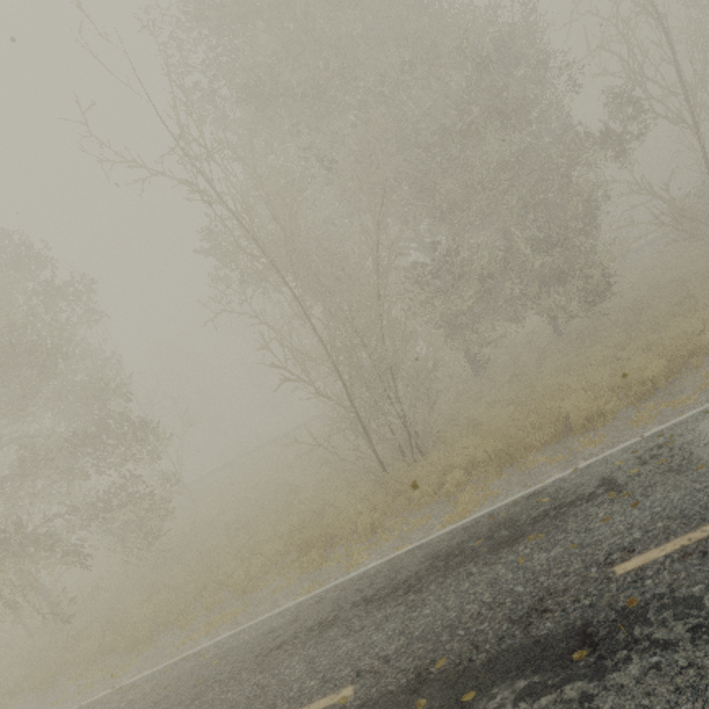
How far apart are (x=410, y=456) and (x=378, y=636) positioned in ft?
27.5

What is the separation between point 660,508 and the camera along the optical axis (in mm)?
6365

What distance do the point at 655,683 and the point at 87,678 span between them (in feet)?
43.1

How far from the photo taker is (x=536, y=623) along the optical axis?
5.50m

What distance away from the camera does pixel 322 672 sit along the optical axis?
6.81m

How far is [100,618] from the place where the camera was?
16568 mm

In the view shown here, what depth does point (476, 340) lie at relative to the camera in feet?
65.3

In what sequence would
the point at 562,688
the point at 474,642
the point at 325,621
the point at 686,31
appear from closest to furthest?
the point at 562,688, the point at 474,642, the point at 325,621, the point at 686,31

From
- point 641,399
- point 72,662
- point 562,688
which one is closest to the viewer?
point 562,688

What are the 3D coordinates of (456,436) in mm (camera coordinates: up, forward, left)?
(-2542, 15333, -3107)

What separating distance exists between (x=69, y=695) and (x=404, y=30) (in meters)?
20.1

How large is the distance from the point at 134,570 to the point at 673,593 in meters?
19.8

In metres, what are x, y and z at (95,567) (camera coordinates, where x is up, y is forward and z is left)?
(-10.99, 26.69, 13.08)

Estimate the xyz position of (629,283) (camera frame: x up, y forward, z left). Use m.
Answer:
(3.43, 25.56, -13.79)

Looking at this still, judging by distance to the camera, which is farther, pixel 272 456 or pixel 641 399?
pixel 272 456

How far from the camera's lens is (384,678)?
596 cm

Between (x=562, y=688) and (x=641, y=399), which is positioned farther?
(x=641, y=399)

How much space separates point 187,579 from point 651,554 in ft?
45.3

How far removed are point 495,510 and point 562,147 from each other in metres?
14.9

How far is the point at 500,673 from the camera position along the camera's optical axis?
5.05 m

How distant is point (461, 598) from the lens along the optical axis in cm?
677

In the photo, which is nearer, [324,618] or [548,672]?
[548,672]

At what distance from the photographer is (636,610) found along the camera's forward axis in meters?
4.91
